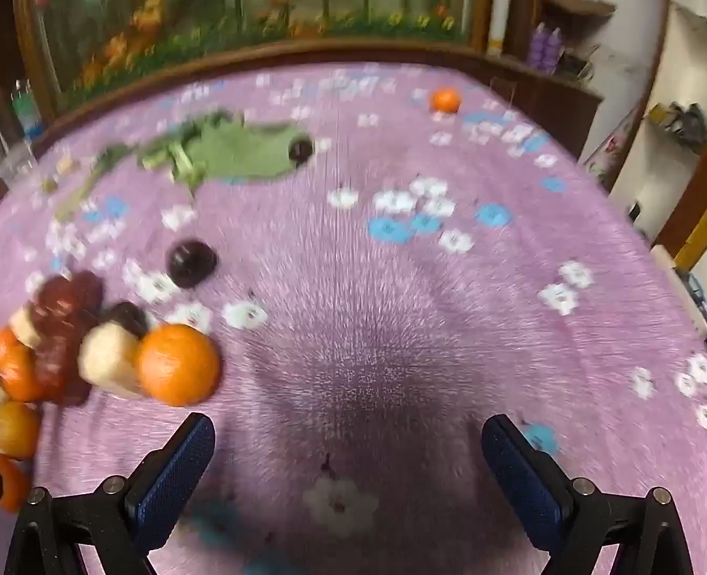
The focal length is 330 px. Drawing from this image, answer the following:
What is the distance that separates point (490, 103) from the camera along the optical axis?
1.236 ft

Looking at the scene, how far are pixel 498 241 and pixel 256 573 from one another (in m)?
0.216

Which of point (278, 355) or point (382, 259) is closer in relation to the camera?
point (278, 355)

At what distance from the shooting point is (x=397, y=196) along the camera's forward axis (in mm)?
219

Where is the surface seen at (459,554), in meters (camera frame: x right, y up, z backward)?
(0.040, -0.097, -0.085)

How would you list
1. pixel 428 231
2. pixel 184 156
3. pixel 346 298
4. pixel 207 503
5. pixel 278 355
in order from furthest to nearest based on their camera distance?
pixel 184 156
pixel 428 231
pixel 346 298
pixel 278 355
pixel 207 503

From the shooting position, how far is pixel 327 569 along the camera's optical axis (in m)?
0.083

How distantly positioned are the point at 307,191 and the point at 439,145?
0.143 m

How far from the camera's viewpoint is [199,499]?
0.318 feet

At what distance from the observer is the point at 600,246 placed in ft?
0.640

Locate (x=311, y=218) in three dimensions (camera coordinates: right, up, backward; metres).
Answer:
(-0.026, 0.044, -0.202)

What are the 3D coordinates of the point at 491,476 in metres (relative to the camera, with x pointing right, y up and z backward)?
(0.056, -0.074, -0.105)

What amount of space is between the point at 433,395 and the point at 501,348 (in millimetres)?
44

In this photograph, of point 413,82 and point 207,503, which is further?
point 413,82

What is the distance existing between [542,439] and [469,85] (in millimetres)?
528

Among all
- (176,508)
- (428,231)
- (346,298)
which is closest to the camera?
(176,508)

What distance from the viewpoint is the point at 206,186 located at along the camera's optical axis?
0.231 meters

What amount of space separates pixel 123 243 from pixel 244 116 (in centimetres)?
22.9

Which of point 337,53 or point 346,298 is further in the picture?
point 337,53

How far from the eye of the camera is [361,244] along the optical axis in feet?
0.609

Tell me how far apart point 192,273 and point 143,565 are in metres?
0.146

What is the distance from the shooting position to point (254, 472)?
4.18 inches

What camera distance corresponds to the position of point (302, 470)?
10.8cm
